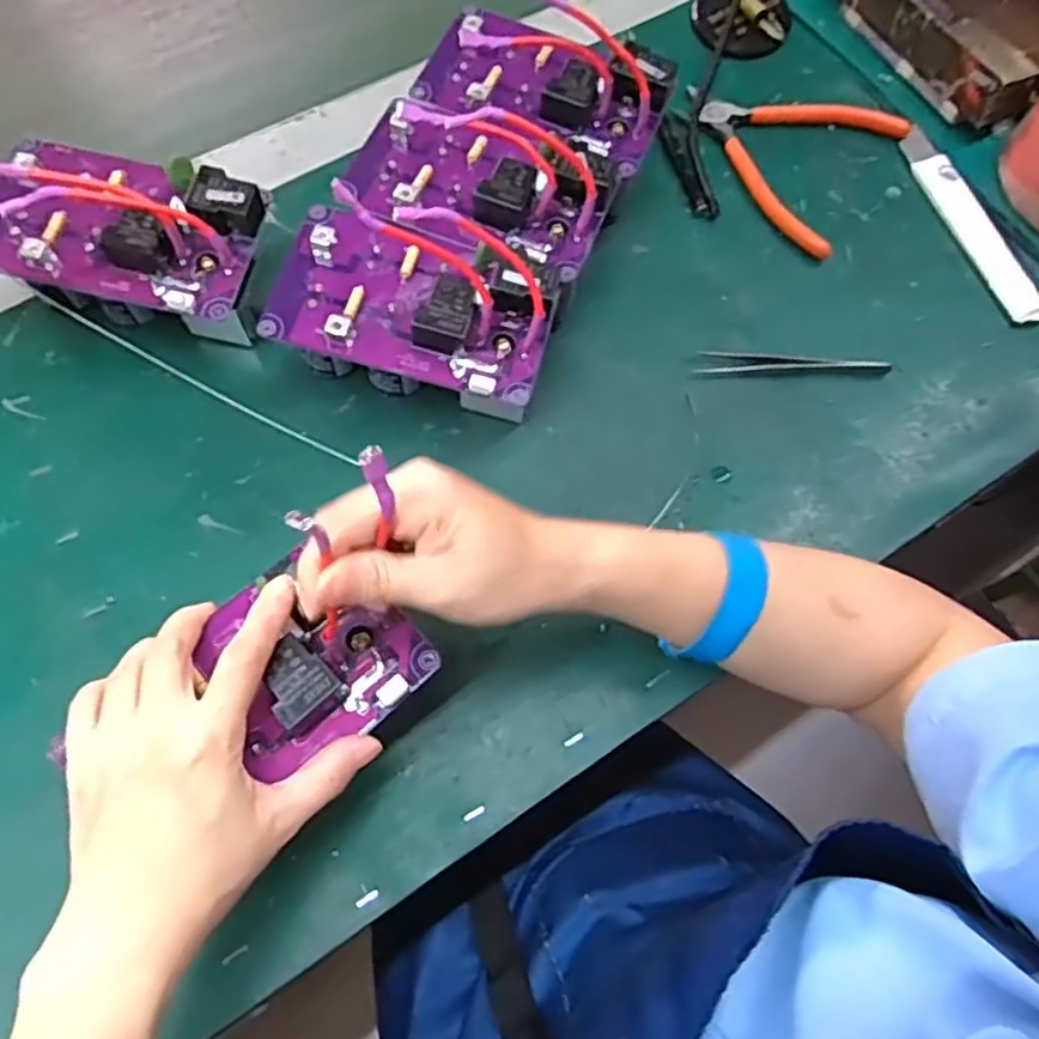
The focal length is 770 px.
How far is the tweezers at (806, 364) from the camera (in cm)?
44.6
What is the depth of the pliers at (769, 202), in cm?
50.4
